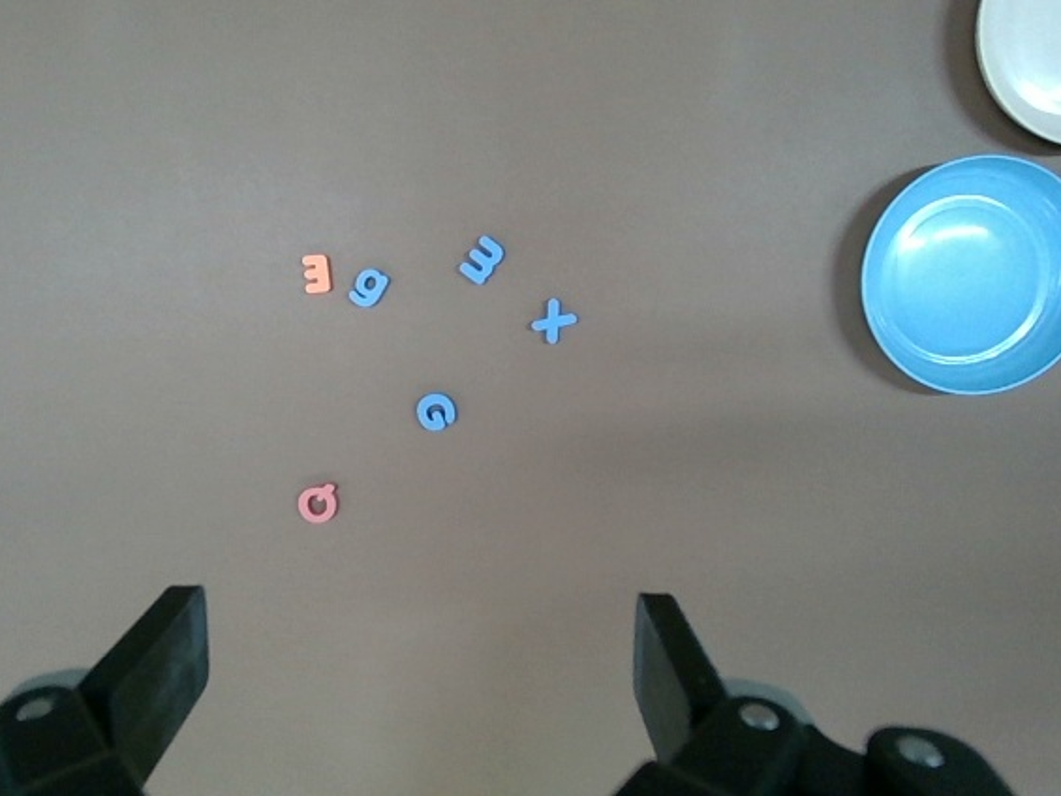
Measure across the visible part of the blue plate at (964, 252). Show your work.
Real span ~ 19.4 cm
Edges: (962, 160), (962, 393)
Span in pixels = 393 - 160 = 233 px
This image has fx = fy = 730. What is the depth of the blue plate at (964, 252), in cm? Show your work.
Distance from the camera = focal length * real span / span in pixels = 730 * 19.4 / 233 = 60.8 cm
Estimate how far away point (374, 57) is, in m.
0.603
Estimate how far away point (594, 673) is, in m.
0.659
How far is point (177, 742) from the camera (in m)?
0.668
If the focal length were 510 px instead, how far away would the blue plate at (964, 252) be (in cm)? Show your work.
Distance from the camera = focal length * real span / span in pixels = 510 * 19.4 / 233 = 42.5 cm
